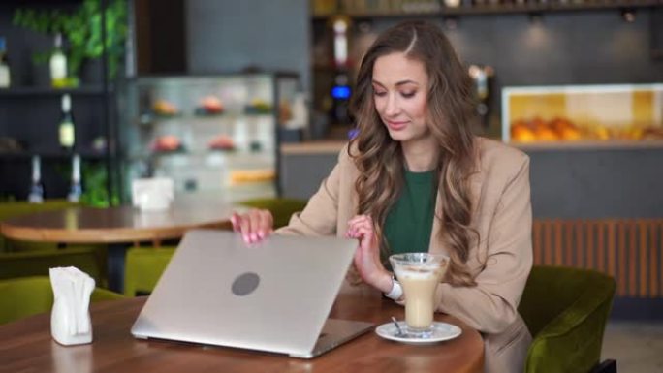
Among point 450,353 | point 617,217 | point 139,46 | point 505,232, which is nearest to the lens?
point 450,353

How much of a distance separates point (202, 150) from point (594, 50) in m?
3.45

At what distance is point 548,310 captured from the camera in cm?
268

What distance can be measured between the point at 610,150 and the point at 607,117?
7.32ft

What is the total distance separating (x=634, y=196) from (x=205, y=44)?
11.8 ft

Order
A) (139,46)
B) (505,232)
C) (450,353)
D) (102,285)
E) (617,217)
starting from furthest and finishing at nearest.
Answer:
(139,46) → (617,217) → (102,285) → (505,232) → (450,353)

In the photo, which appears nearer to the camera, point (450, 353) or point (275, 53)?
point (450, 353)

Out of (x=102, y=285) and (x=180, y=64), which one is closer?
(x=102, y=285)

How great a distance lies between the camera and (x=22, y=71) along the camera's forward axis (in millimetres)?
7504

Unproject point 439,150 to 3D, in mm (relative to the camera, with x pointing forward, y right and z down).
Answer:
(2506, 256, -85)

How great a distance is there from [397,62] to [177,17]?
224 inches

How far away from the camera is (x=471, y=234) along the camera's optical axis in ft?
7.79

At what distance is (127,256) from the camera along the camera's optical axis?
13.2 ft

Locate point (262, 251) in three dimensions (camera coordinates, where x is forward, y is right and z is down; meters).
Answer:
(1.92, -0.13, 0.12)

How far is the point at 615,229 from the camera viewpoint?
5871 mm

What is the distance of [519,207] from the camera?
7.73 feet

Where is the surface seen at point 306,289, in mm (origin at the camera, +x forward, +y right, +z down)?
(1822, -43, 177)

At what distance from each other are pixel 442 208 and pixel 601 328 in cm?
46

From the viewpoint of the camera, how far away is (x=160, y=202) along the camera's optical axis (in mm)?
4398

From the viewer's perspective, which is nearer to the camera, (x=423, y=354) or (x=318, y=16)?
(x=423, y=354)

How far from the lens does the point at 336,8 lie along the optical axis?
8.31 meters

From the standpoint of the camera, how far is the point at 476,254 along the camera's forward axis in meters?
2.37

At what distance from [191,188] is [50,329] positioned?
4.89 metres
